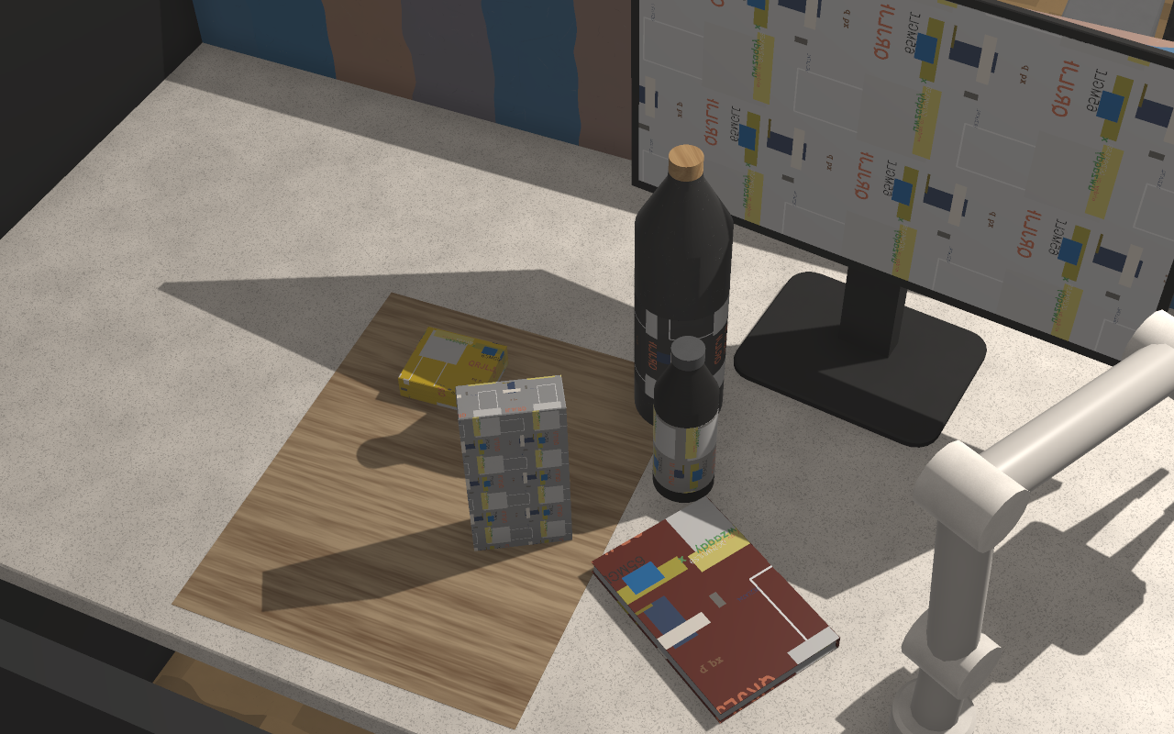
At what distance from the camera does the spot at x=905, y=79 appear? No need to be exact. Spell it out.

four feet

Camera distance of the box located at x=449, y=366? No need to be exact. Spell it out.

five feet

What distance separates the spot at x=825, y=280 from the camera? No need to be exact. Spell it out.

five feet

Depth estimate for the monitor located at x=918, y=183, please. No need to be exact. Spell it out.

five feet

In this picture, how far from the camera is the spot at x=696, y=316? No need to be exact. Spell it out.

five feet

what depth is the bottle located at x=681, y=273 at
No need to be exact. Spell it out.

five feet

I need to know: is the spot at x=1035, y=334 nearer the camera than the spot at x=625, y=5 is?

yes

